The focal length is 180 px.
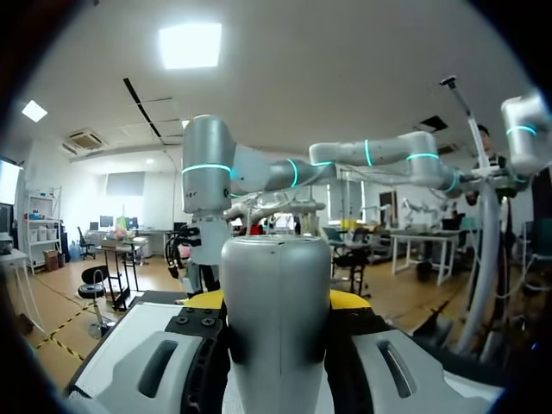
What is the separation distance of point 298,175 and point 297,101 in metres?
2.19

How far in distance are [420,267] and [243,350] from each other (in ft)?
12.20

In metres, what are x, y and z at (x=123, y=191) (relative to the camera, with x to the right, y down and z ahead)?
(-4.220, -0.604, 3.560)

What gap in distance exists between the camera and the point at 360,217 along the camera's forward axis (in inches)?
187.78

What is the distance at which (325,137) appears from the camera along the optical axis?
10.862ft

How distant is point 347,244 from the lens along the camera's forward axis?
82.14 inches

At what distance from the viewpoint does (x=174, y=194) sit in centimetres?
410.3

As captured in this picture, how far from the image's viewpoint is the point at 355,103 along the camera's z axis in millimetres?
2113

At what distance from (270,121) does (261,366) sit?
3132 mm

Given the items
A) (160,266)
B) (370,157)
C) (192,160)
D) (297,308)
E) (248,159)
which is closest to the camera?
(297,308)

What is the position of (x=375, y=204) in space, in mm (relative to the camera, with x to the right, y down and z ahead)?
(2785, -250, 4827)

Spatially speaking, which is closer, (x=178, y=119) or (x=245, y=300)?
(x=245, y=300)

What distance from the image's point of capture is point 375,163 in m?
0.56

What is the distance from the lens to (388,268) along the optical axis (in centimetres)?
312.7

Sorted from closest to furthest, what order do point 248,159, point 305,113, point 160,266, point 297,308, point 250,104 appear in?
point 297,308
point 248,159
point 250,104
point 305,113
point 160,266

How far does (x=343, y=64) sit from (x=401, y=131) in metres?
2.10

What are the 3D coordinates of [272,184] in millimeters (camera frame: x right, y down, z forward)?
(-20, -81, 503)

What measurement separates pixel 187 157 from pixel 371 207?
17.232ft

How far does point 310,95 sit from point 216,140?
2318mm

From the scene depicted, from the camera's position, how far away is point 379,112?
2.23 m

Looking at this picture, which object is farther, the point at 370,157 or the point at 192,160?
the point at 370,157

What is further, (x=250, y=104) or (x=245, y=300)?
(x=250, y=104)

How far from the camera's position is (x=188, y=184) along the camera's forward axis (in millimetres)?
290
